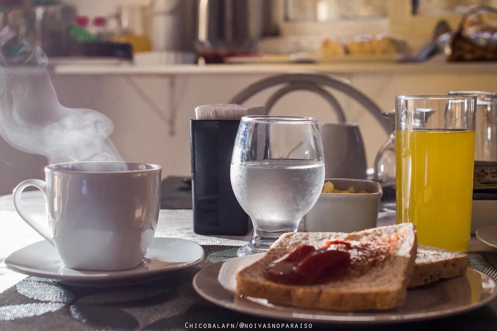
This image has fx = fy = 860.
Prompt: How much deeper does the black napkin holder at pixel (214, 179) sit in the image than the stemmed glass of water at pixel (276, 174), in cm?
Response: 11.1

Prompt: Please tell me whether the toasted bread crust at pixel (341, 290) or the surface at (218, 125) is farther from the camera.
Response: surface at (218, 125)

Prompt: From where this photo was taken, how far away is the white saucer at pixel (148, 270), in cm?
Response: 62.7

Prompt: Which one's further back, the white coffee cup at pixel (98, 212) or the surface at (231, 130)?
Response: surface at (231, 130)

Prompt: the camera and the surface at (442, 175) less than 130 cm apart?
Response: yep

Prompt: Find the depth of the tall glass of orange juice at pixel (435, 167). Give it in cm.
Response: 73.5

Prompt: Could you work out the distance between the white coffee cup at pixel (98, 212) and the white saucer at pixel (148, 270), in cm?
Response: 6.1

